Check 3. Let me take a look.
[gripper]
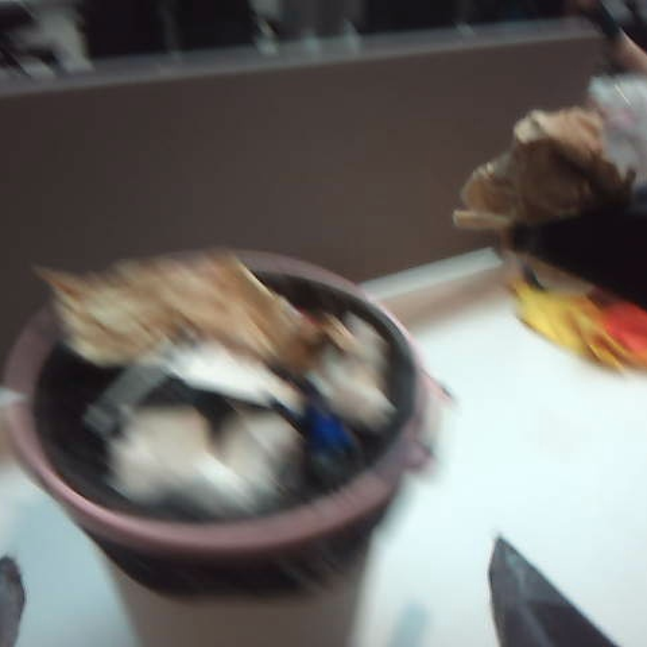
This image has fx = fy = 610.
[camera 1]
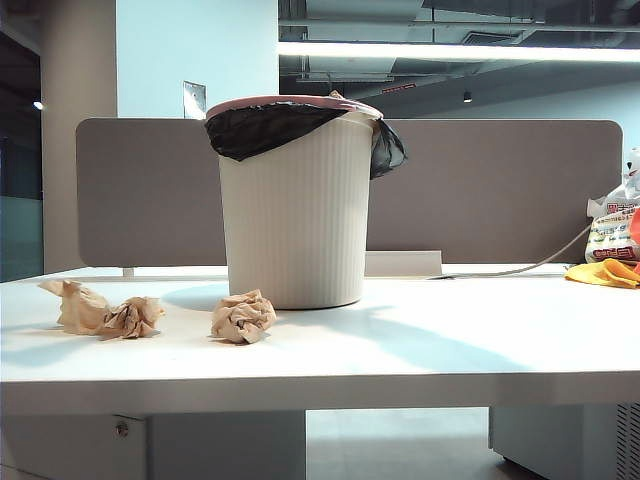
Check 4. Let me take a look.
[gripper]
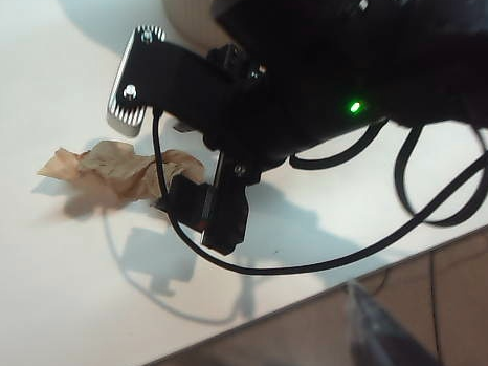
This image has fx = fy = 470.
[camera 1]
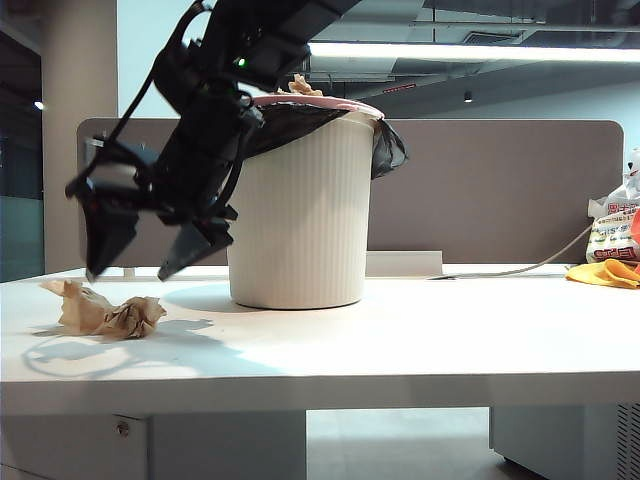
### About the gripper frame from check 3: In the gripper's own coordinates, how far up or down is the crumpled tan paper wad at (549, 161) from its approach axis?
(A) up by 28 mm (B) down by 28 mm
A

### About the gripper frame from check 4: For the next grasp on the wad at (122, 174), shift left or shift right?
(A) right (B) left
B

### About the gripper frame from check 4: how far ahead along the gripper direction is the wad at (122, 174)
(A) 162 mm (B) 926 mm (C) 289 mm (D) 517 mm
C

